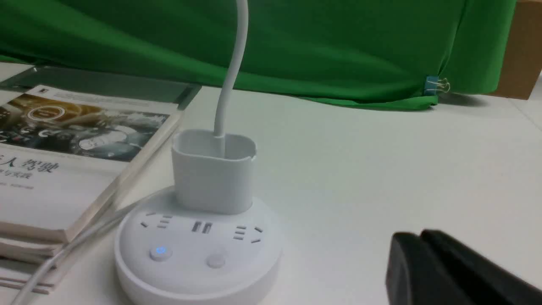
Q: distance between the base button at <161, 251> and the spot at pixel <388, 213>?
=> They're about 22.3 cm apart.
